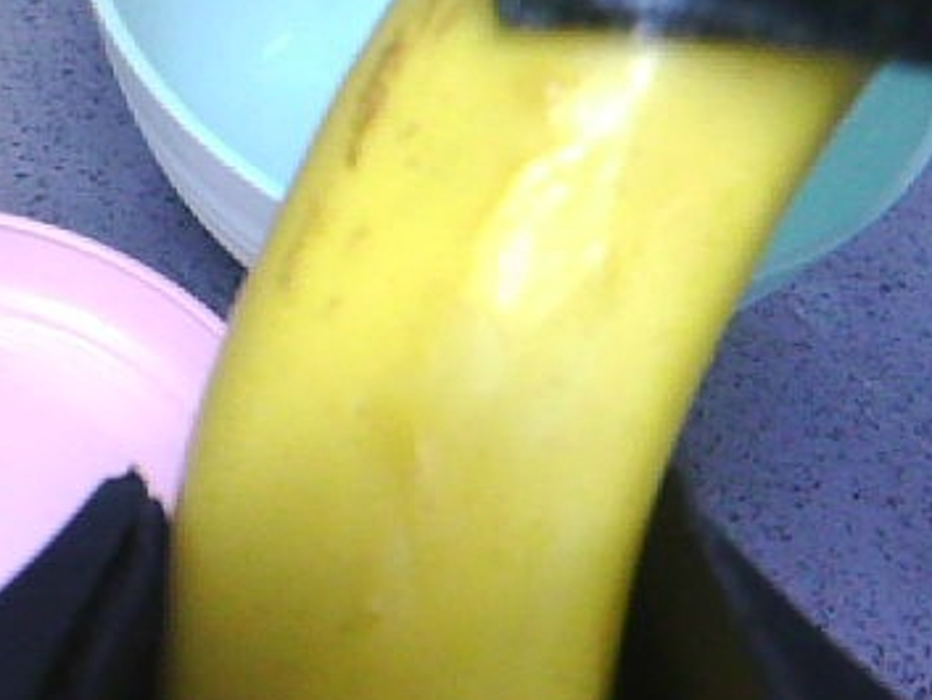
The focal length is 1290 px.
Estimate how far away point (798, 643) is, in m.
0.094
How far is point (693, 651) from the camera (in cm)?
10.1
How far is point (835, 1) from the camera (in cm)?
9.3
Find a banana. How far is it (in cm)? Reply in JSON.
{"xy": [481, 310], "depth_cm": 9.7}
